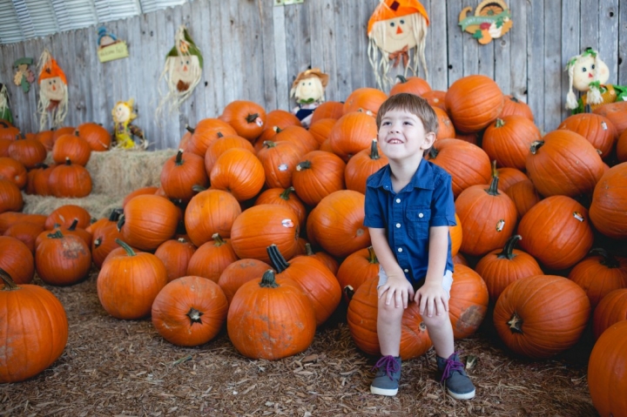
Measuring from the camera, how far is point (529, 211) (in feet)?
8.41

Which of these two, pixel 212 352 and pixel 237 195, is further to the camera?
pixel 237 195

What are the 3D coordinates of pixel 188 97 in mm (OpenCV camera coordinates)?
(-1735, -1548, 6539)

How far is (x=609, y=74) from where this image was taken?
4.36 m

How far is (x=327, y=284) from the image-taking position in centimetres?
243

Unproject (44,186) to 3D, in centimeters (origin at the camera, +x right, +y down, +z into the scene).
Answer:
(-337, -27, 590)

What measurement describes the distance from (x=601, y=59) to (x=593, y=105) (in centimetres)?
53

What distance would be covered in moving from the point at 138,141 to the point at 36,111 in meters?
2.66

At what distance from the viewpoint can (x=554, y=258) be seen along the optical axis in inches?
94.2

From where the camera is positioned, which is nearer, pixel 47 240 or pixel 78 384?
pixel 78 384

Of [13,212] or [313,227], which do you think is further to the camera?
[13,212]

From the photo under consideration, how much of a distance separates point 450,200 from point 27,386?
77.4 inches

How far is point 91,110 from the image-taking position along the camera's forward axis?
7688 millimetres

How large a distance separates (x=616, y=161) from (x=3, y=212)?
5777 mm

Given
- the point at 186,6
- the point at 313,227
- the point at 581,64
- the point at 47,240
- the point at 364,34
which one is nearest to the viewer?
the point at 313,227

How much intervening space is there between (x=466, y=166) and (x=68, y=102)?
735 cm

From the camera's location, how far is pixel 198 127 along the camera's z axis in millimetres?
3818

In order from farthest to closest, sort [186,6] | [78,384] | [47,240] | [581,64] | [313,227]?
[186,6] > [581,64] > [47,240] > [313,227] > [78,384]

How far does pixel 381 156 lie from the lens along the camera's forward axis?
2.91m

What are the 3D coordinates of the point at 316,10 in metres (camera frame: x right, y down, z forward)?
(0.04, -2.32, 5.50)

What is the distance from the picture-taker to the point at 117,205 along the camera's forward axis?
16.7 ft

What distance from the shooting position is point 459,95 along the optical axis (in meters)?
3.26

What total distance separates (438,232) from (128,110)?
6.23 m
